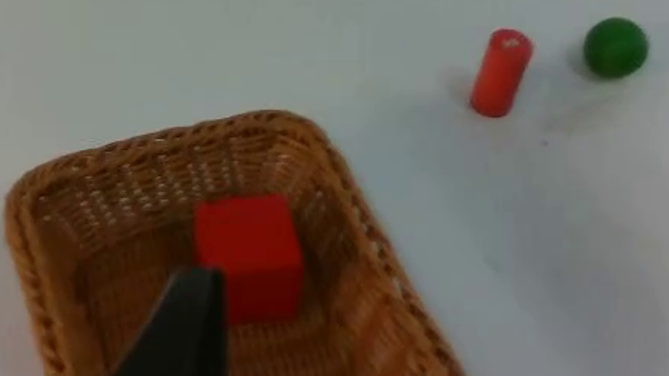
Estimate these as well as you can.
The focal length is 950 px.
Input: Depth-wise, which is further back, the green ball or the red cube?
A. the green ball B. the red cube
Output: A
Input: How wide should I open the fingers to get around the red cube?
A. 13.6 centimeters B. 8.4 centimeters C. 5.1 centimeters
Output: C
Input: Identify the one closer to the camera: the brown wicker basket or the red cylinder.
A. the brown wicker basket B. the red cylinder
Output: A
